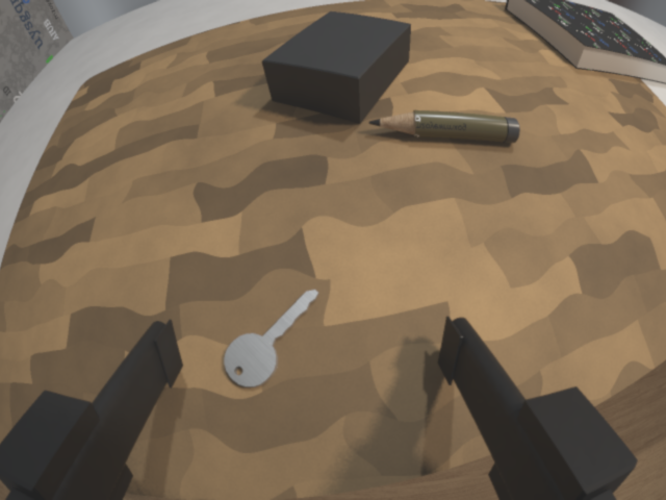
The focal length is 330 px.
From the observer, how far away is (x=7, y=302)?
157 mm

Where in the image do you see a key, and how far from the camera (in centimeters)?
[261,348], 13.3 centimeters

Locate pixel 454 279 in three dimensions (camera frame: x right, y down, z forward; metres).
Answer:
(0.055, 0.014, 0.144)

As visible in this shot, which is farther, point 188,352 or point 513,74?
point 513,74

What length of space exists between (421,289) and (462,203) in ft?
0.177

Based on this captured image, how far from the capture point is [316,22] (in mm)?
209

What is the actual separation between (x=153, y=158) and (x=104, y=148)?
0.068 meters

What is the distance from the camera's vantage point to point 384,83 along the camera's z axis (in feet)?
0.669

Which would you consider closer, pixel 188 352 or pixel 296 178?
pixel 188 352

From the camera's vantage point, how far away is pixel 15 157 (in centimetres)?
24.9

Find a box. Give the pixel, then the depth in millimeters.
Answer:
[338,65], 174 millimeters

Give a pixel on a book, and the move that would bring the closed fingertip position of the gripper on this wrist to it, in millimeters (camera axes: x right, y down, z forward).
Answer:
[593, 39], offset (279, -251, 96)

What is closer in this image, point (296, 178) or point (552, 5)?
point (296, 178)

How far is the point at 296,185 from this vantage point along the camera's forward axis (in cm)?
17.7

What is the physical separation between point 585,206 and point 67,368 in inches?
12.34

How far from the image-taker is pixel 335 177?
17.7 cm

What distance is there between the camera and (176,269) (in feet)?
0.519

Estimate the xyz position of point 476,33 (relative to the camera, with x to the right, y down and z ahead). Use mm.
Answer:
(143, -214, 258)

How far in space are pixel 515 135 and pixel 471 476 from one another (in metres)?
1.060

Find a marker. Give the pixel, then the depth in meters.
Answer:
(454, 125), 0.173 meters

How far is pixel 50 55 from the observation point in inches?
16.15
